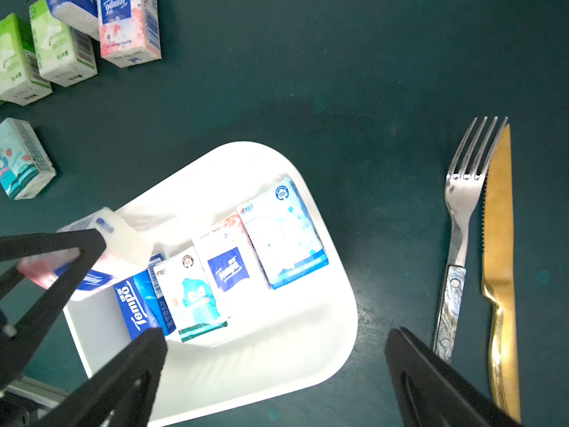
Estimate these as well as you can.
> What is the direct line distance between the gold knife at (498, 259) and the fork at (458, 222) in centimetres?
3.9
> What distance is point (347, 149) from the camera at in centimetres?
21.6
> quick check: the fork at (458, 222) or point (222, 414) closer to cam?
fork at (458, 222)
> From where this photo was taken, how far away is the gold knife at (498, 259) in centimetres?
20.0
